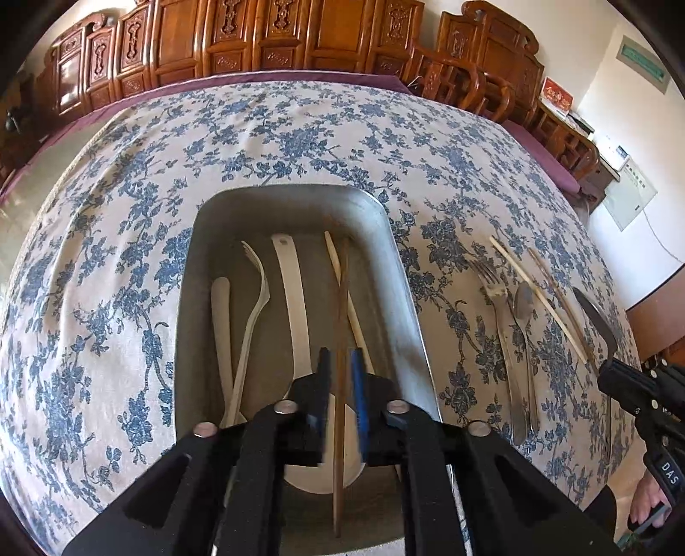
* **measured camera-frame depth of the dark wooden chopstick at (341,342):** 6.8 inches
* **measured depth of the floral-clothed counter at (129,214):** 7.9 inches
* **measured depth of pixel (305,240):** 8.1 inches
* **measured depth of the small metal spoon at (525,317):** 8.5 inches
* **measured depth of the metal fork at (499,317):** 8.3 inches
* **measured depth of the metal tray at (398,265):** 5.8 inches
